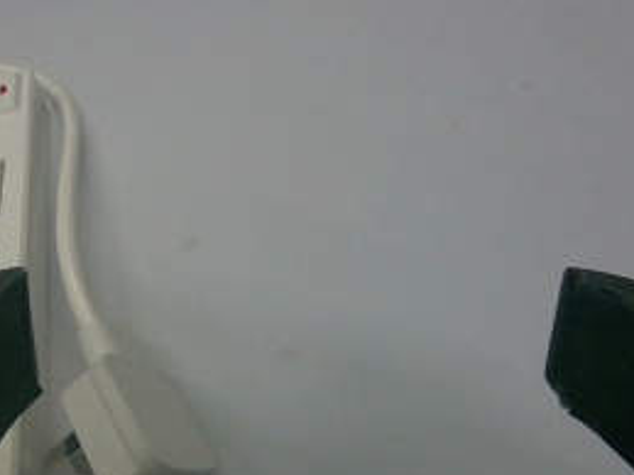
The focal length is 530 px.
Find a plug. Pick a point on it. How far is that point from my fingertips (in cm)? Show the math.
Where the fingertips would meet: at (281, 282), depth: about 11.2 cm
Plug: at (138, 444), depth: about 12.1 cm
Forward = object depth - fingertip depth = 12.1 - 11.2 = 0.9 cm
Right of the fingertips: about -3.2 cm
Down from the fingertips: about 3.8 cm
Straight-line distance = sqrt(forward^2 + right^2 + down^2) = sqrt(0.9^2 + (-3.2)^2 + 3.8^2) = 5.0 cm
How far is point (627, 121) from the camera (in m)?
0.24
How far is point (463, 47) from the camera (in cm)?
28.3
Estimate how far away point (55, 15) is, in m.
0.32
